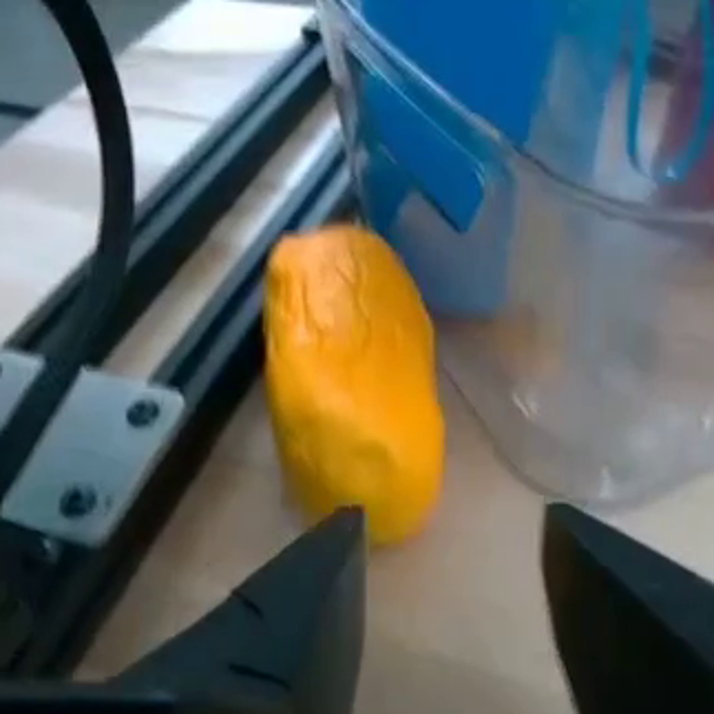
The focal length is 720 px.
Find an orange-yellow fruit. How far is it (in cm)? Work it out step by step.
Location: (350, 368)
Edge pixels: (267, 396), (434, 375)
Span in pixels = √((434 − 267)² + (396 − 375)²) = 168 px
Physical span ≈ 4.3 cm
Distance = focal length × physical span ÷ span in pixels = 720 × 4.3 ÷ 168 = 18.4 cm
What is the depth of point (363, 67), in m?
0.18
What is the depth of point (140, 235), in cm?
26.3
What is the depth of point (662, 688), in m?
0.07
